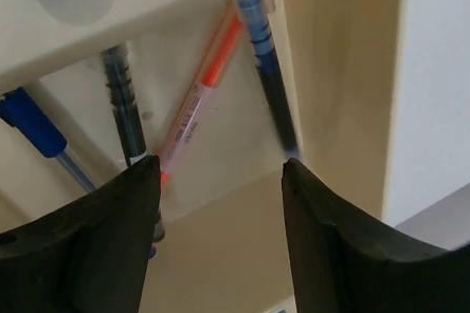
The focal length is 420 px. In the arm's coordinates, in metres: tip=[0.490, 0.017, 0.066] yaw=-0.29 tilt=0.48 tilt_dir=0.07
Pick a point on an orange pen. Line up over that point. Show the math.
Orange pen: at (209, 75)
Going straight down, the gripper lands at: (176, 93)
Offset right in the image ≈ 0.015 m
Offset up in the image ≈ 0.006 m
Image right, in the arm's axes = (cos(yaw), sin(yaw)) = (cos(-0.29), sin(-0.29)) = (0.958, -0.286)
Image up, in the arm's axes = (-sin(yaw), cos(yaw)) = (0.286, 0.958)
Move = offset right * image right + offset up * image up = 0.015 * (0.958, -0.286) + 0.006 * (0.286, 0.958) = (0.016, 0.001) m
New position = tip + move = (0.490, 0.017) + (0.016, 0.001) = (0.506, 0.018) m
Distance to move = sqrt(0.016^2 + 0.001^2) = 0.016 m
Lined up before moving (within 0.02 m)? 0.016 < 0.02, so yes
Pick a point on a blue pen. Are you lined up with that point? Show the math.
Blue pen: at (251, 1)
Going straight down, the gripper lands at: (176, 93)
Offset right in the image ≈ 0.025 m
Offset up in the image ≈ 0.047 m
Image right, in the arm's axes = (cos(yaw), sin(yaw)) = (cos(-0.29), sin(-0.29)) = (0.958, -0.286)
Image up, in the arm's axes = (-sin(yaw), cos(yaw)) = (0.286, 0.958)
Move = offset right * image right + offset up * image up = 0.025 * (0.958, -0.286) + 0.047 * (0.286, 0.958) = (0.037, 0.038) m
New position = tip + move = (0.490, 0.017) + (0.037, 0.038) = (0.527, 0.055) m
Distance to move = sqrt(0.037^2 + 0.038^2) = 0.053 m
Lined up (within 0.02 m)? 0.053 >= 0.02, so no
